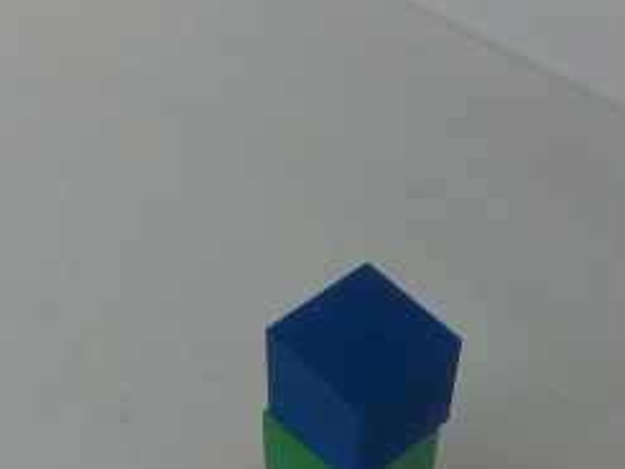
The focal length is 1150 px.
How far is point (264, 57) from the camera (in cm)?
71.3
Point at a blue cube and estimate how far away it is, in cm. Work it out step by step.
Pixel: (360, 347)
Opposite edges: (295, 435), (422, 309)
Apparent span = √((422 − 295)² + (435 − 309)²) = 179 px
Real span ≈ 6.5 cm
Distance from the camera = focal length × real span / apparent span = 1150 × 6.5 / 179 = 41.8 cm
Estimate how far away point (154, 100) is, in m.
0.686
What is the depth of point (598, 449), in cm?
55.2
